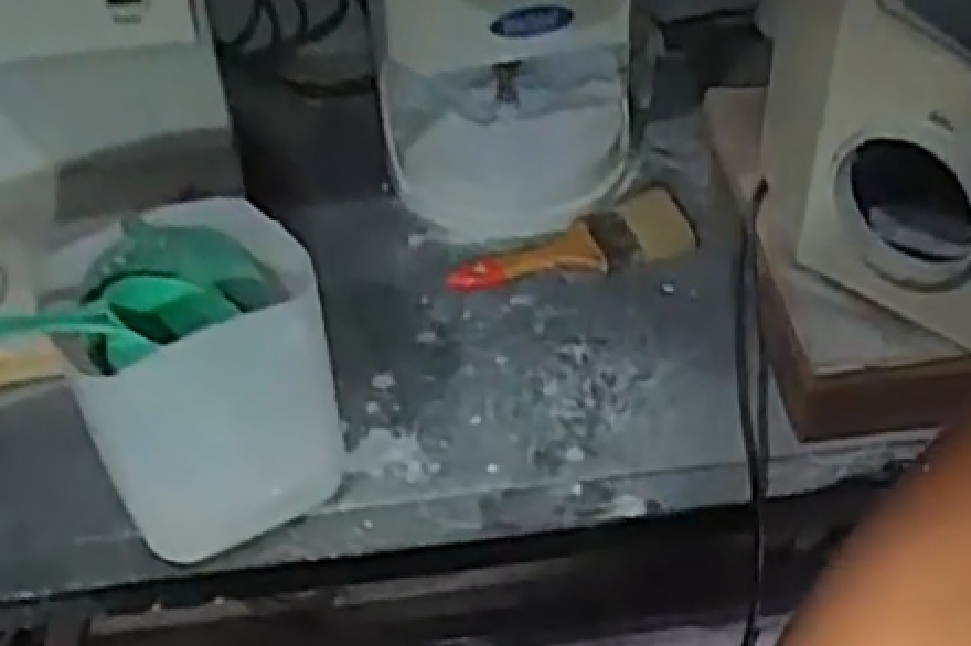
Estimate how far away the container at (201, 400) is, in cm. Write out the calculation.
Opposite edges: (149, 210), (275, 530)
Real span ≈ 21.9 cm
Apparent span = √((275 − 149)² + (530 − 210)²) = 344 px
Focal length ≈ 1300 px
Depth = focal length × real span ÷ apparent span = 1300 × 21.9 ÷ 344 = 82.8 cm
